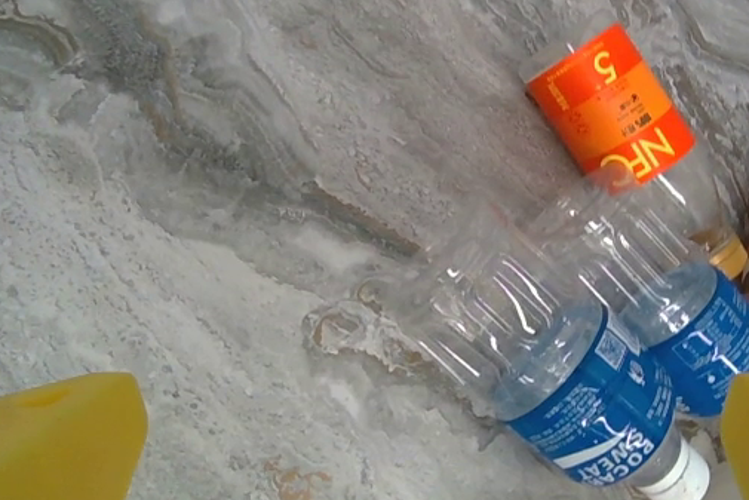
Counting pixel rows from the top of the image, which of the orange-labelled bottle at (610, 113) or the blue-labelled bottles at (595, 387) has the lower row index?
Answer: the orange-labelled bottle
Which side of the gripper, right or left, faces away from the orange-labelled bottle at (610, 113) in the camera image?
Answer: left
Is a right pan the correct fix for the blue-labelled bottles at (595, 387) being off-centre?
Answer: yes
